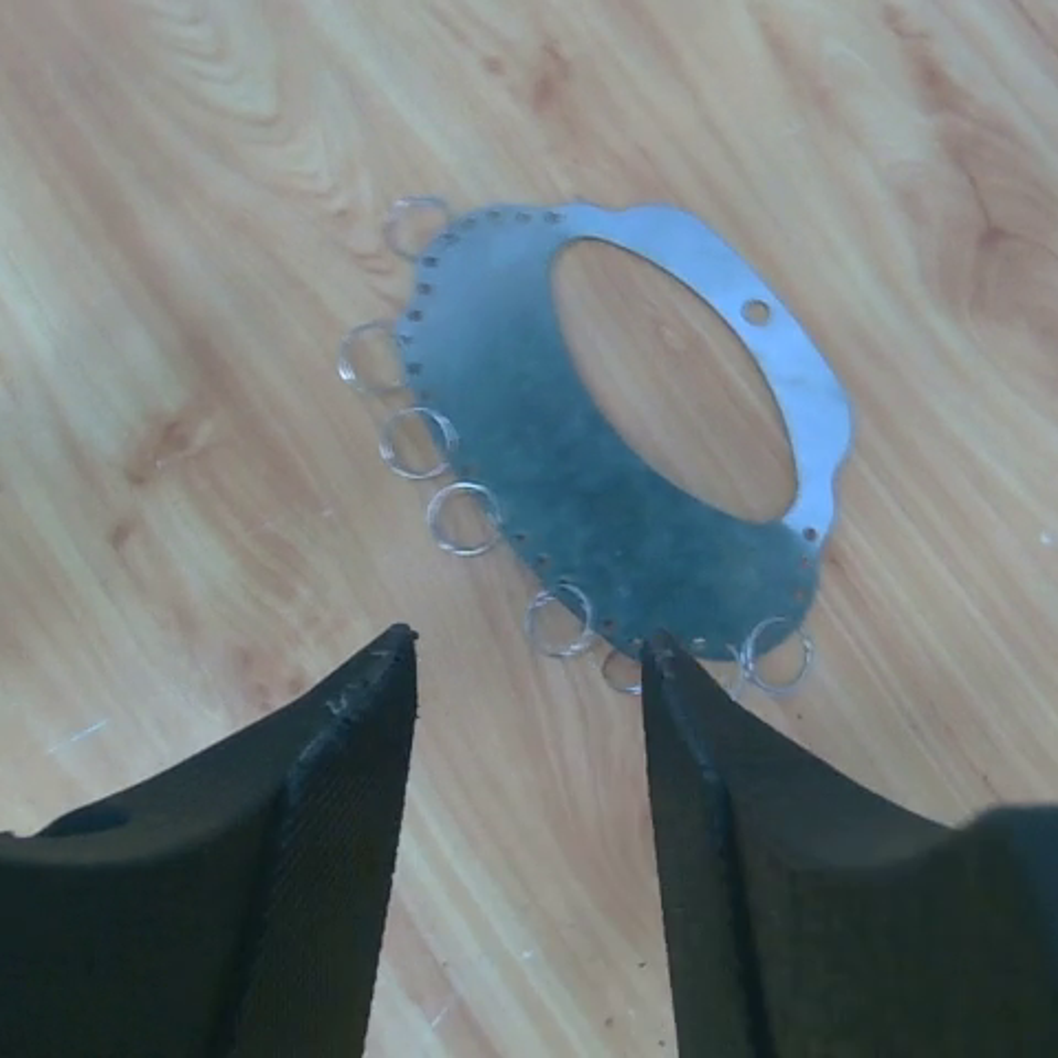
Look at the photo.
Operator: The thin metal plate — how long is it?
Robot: approximately 17.1 cm
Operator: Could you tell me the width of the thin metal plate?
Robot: approximately 11.5 cm
